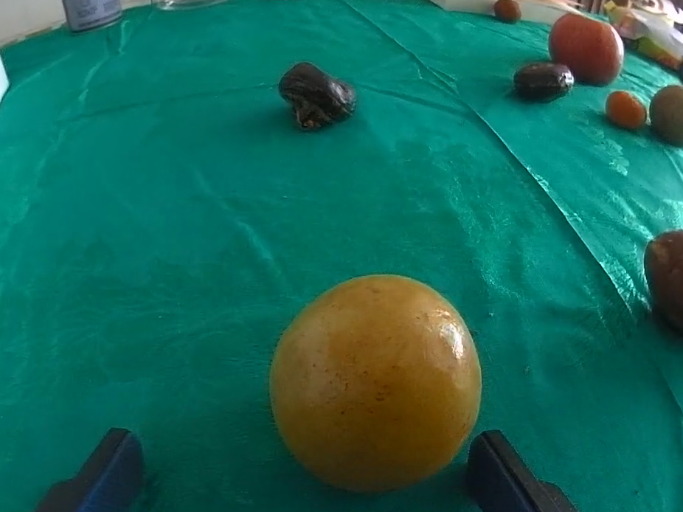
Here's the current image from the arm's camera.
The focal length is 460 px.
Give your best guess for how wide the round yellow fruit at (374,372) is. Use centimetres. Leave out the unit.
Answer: 4.5
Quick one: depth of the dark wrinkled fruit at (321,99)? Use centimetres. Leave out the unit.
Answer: 20.0
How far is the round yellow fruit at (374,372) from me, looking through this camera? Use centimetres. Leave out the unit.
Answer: 8.2
